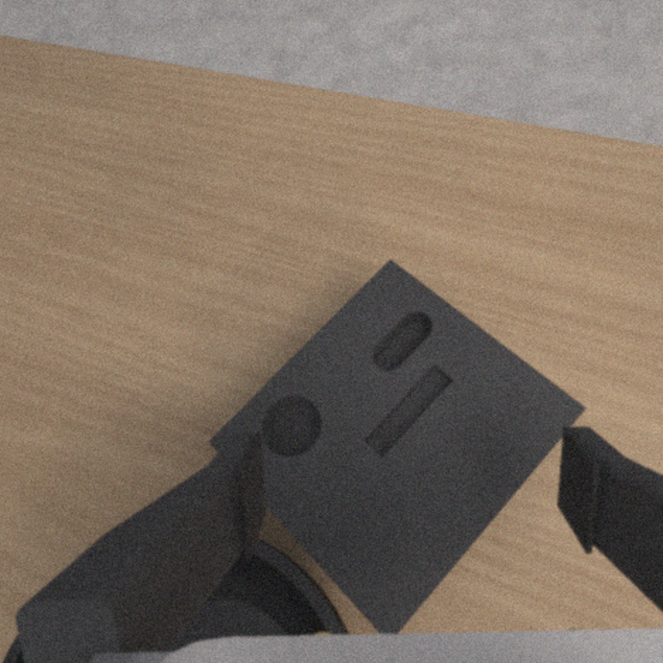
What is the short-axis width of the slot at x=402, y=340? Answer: 1.2 cm.
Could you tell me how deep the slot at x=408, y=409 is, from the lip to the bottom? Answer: 0.6 cm.
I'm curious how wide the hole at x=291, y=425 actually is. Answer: 2.2 cm.
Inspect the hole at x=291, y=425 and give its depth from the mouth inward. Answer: 1.0 cm.
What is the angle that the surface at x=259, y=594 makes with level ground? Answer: 36 degrees.
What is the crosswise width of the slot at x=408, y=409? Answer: 0.9 cm.
